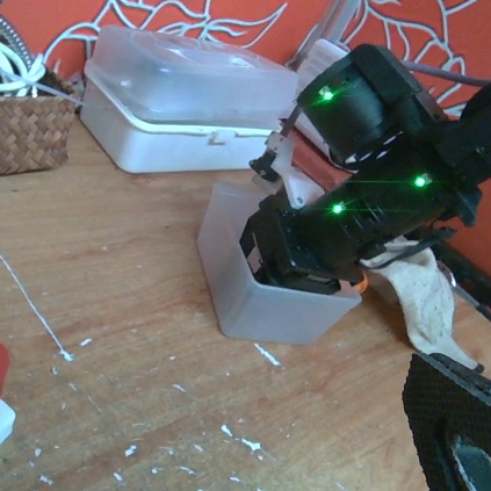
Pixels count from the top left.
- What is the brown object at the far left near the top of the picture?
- A woven basket
- How far are the gripper fingertips from the translucent bin seen at (269, 311), in centimetres?
- approximately 29 centimeters
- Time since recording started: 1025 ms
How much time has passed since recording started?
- 1025 ms have passed since recording started.
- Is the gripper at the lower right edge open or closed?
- It can't be told, because only one dark part of it is in view.
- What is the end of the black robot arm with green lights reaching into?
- A translucent plastic bin
